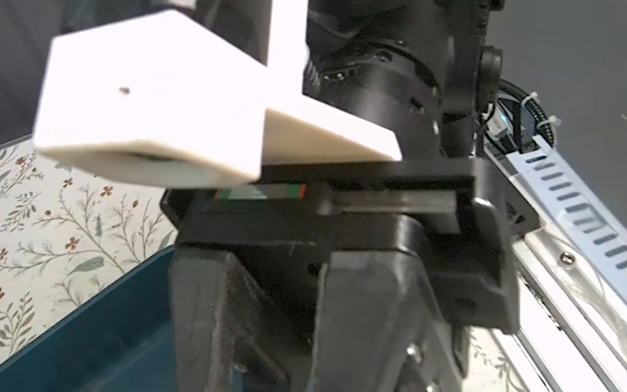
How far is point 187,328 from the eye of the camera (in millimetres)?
140

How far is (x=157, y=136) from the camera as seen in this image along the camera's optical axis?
0.244ft

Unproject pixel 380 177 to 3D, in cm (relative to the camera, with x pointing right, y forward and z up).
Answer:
(1.6, 14.0, 0.5)

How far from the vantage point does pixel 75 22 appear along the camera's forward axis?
81mm

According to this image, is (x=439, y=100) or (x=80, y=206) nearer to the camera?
(x=439, y=100)

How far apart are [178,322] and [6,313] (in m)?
0.404

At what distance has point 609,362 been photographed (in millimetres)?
380

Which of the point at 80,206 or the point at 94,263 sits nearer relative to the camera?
the point at 94,263

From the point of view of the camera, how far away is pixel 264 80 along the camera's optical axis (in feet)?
0.305

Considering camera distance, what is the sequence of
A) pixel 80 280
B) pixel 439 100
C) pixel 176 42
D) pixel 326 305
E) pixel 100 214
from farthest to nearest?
pixel 100 214
pixel 80 280
pixel 439 100
pixel 326 305
pixel 176 42

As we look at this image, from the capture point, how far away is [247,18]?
88mm

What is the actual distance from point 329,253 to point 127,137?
0.072 meters

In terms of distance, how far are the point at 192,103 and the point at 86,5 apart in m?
0.026

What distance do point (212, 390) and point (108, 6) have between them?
90 millimetres

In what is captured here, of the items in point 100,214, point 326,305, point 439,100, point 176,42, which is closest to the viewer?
point 176,42

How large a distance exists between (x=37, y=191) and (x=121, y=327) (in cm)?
23.8

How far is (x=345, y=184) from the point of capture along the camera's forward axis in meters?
0.145

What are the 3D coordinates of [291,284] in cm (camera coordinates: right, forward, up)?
(-0.7, 15.5, -2.3)

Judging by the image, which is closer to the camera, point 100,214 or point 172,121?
point 172,121

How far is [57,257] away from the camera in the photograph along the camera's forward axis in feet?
1.598

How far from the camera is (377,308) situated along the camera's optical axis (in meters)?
0.125

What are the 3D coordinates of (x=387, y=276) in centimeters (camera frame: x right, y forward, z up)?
(1.6, 12.7, -1.6)
